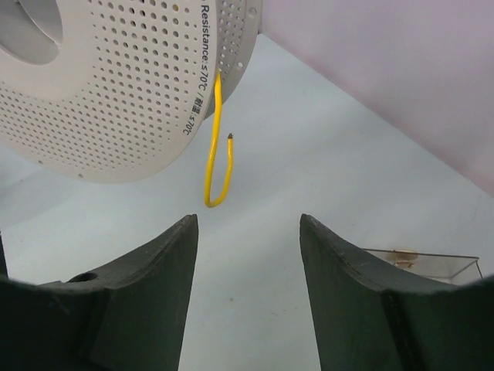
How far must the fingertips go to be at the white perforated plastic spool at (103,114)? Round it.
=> 4 inches
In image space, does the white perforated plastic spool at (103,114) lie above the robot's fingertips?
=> yes
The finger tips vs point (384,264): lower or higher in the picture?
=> higher
